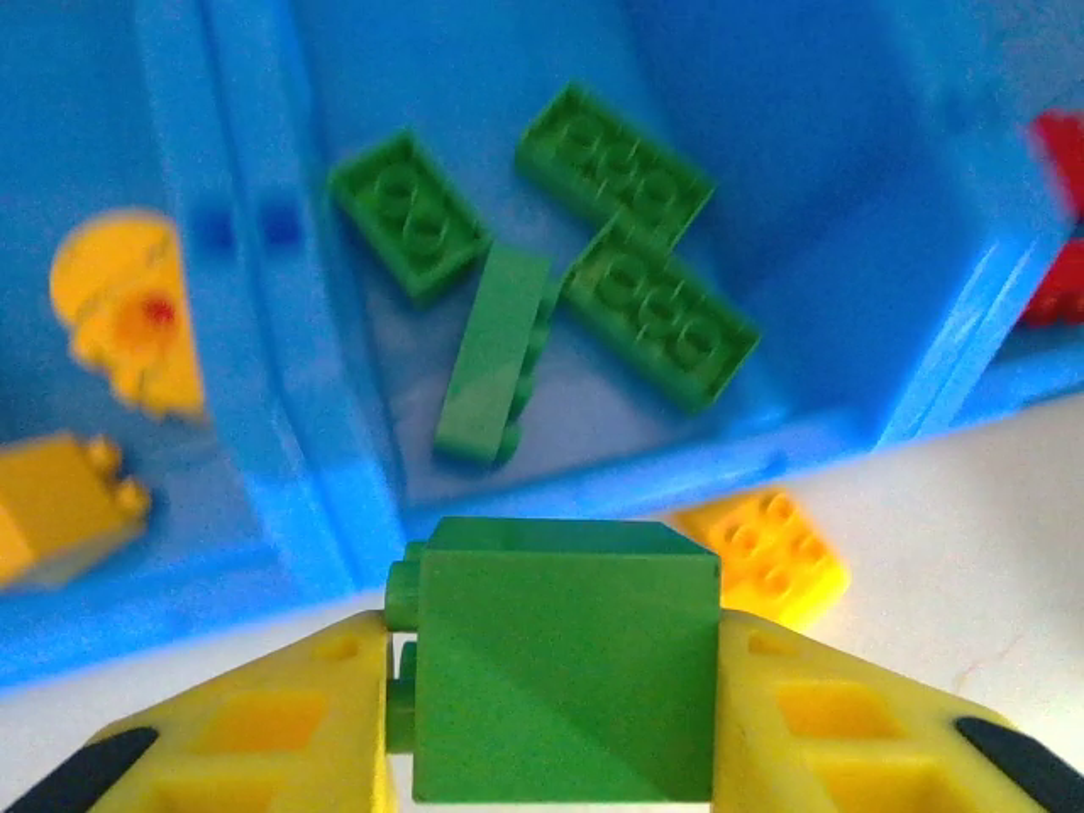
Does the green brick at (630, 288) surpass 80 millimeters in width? no
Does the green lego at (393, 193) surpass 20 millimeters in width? yes
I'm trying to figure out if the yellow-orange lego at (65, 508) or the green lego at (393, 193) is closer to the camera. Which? the yellow-orange lego
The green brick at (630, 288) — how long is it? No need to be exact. 63 millimeters
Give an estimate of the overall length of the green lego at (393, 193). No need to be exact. 49 millimeters
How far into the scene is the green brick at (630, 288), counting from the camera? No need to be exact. 220 millimeters
